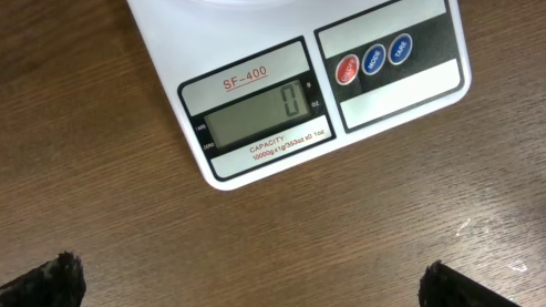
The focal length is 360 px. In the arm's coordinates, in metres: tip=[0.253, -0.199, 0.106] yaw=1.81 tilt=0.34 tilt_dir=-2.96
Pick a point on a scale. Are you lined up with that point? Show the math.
Scale: pixel (306, 42)
Where the gripper would land: (252, 189)
Offset right in the image: about 0.025 m
Offset up in the image: about 0.079 m
Image right, in the arm's axes = (cos(yaw), sin(yaw)) = (cos(1.81), sin(1.81)) = (-0.237, 0.972)
Image up, in the arm's axes = (-sin(yaw), cos(yaw)) = (-0.972, -0.237)
Move = offset right * image right + offset up * image up = 0.025 * (-0.237, 0.972) + 0.079 * (-0.972, -0.237) = (-0.083, 0.006) m
New position = tip + move = (0.253, -0.199) + (-0.083, 0.006) = (0.170, -0.193) m
Distance to move = sqrt((-0.083)^2 + 0.006^2) = 0.083 m
Lined up (within 0.02 m)? 0.083 >= 0.02, so no
